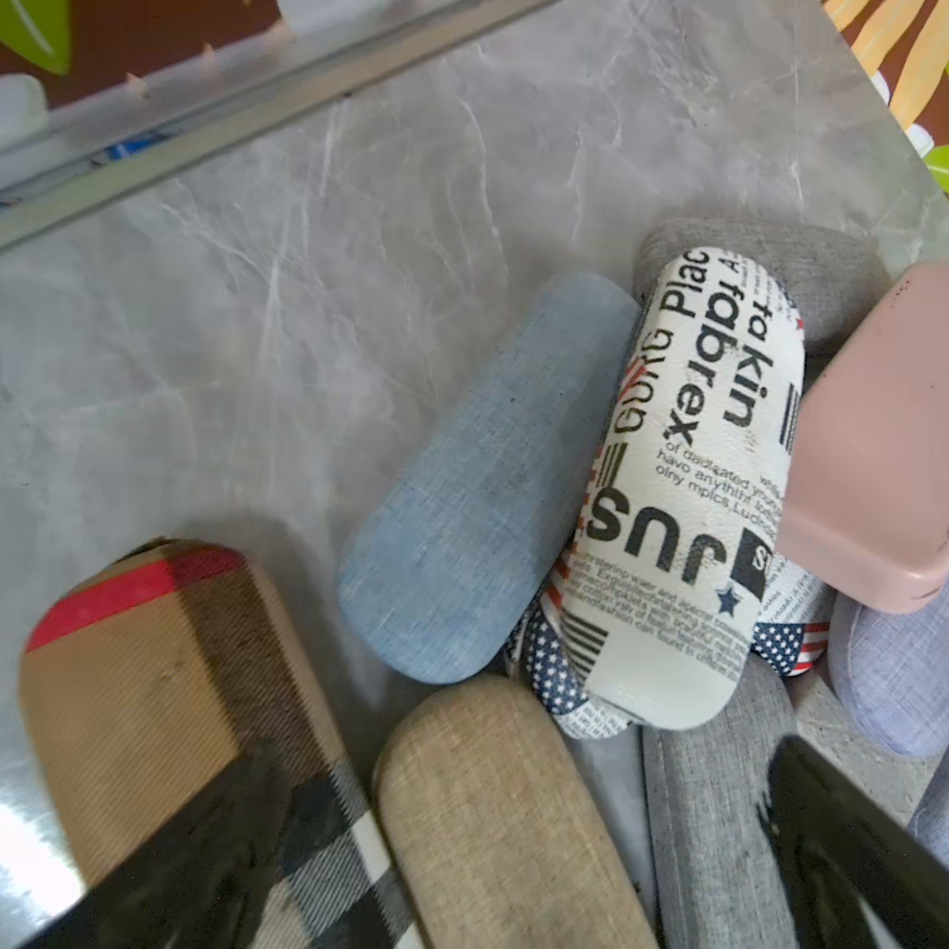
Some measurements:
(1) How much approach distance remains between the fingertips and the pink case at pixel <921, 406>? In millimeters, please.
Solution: About 130 millimeters
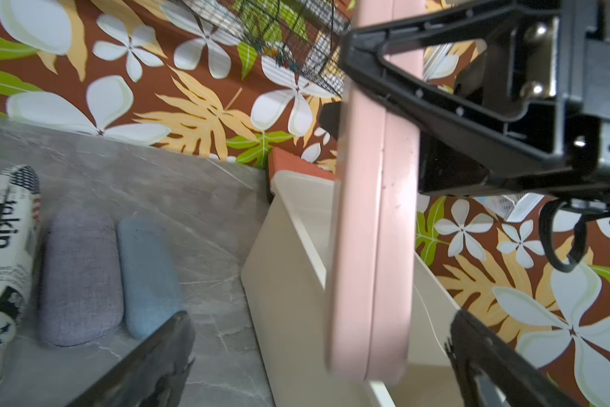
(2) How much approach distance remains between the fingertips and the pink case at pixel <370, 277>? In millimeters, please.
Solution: About 7 millimeters
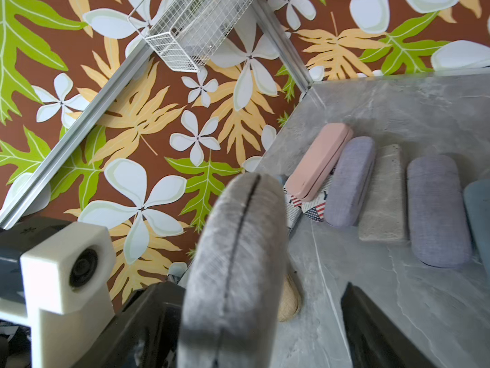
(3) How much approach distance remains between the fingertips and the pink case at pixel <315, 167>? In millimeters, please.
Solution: About 334 millimeters
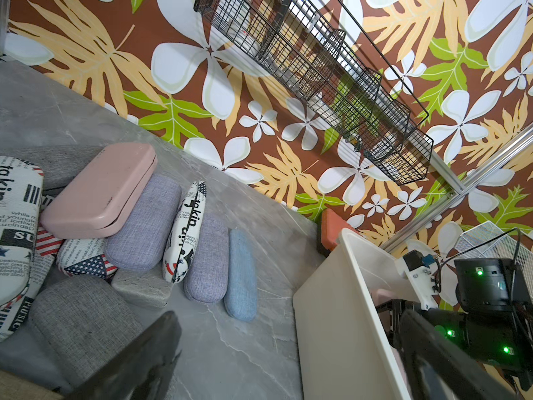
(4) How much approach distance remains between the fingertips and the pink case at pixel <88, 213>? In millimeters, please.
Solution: About 144 millimeters
